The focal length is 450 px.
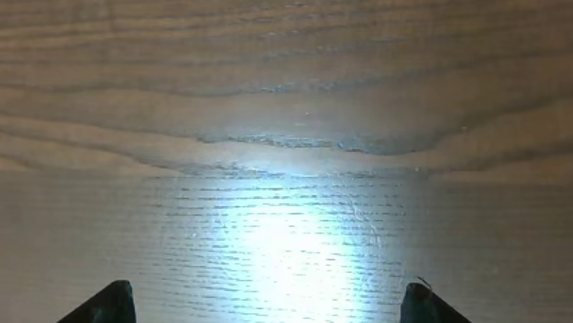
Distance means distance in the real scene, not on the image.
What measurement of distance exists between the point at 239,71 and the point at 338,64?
0.169ft

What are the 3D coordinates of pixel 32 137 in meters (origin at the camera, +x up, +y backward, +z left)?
(0.015, -0.278, 0.161)

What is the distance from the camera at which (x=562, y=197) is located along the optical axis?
22.1 cm

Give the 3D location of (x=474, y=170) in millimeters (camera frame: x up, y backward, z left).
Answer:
(-4, -226, -93)

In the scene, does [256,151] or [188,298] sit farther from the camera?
[188,298]

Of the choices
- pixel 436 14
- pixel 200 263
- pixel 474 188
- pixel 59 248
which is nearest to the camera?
pixel 436 14

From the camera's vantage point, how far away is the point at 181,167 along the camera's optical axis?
0.858 feet

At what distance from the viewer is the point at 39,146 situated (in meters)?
0.28

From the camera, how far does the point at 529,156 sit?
21.8cm

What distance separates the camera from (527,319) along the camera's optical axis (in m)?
0.24

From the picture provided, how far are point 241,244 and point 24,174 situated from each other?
152 millimetres

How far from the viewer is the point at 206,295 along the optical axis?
28.8cm

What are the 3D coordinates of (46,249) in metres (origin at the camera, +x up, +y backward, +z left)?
(-0.061, -0.306, 0.166)

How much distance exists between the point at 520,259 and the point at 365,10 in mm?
149

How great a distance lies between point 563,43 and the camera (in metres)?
0.20

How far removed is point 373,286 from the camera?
25.9 centimetres

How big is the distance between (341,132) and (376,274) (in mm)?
84

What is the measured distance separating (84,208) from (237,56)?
0.15 meters

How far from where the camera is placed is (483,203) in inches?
9.07

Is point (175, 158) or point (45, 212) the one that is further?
point (45, 212)

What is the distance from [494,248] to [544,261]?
24 mm

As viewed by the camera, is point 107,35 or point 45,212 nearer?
point 107,35

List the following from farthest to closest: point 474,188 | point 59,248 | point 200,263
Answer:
1. point 59,248
2. point 200,263
3. point 474,188
